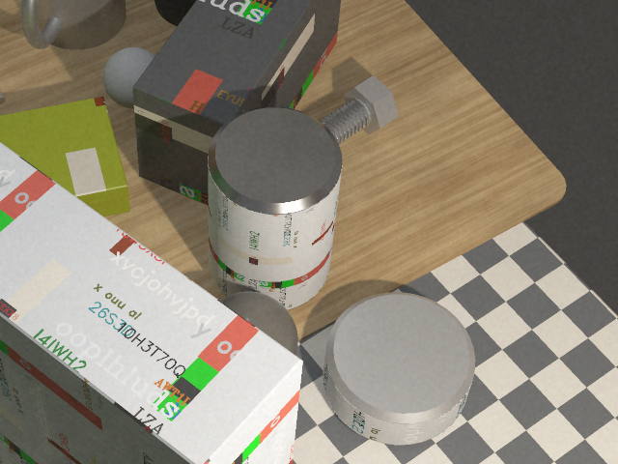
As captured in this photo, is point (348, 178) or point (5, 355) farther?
point (348, 178)

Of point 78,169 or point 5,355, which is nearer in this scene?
point 5,355

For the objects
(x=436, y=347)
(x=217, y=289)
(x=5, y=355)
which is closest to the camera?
(x=5, y=355)

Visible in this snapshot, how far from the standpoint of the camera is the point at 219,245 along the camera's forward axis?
0.795 meters

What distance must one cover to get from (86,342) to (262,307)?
0.970 feet

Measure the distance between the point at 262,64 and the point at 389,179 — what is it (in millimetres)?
123

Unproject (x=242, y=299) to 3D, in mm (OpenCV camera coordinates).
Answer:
(-37, 37, 774)

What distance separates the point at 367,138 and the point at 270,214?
0.185m

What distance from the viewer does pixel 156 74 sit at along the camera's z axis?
0.817 m

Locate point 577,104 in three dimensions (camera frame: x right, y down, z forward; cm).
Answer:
(40.1, -18.9, 207.7)

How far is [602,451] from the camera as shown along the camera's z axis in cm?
79.6

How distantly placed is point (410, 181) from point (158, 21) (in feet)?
0.700

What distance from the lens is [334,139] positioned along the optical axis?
30.44 inches

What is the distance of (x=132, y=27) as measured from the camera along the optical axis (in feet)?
3.136

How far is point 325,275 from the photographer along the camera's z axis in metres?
0.835

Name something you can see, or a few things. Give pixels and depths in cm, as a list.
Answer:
- box [224, 79]: 81.8 cm

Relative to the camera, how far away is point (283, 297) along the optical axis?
0.816 meters

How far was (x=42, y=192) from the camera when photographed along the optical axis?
513mm
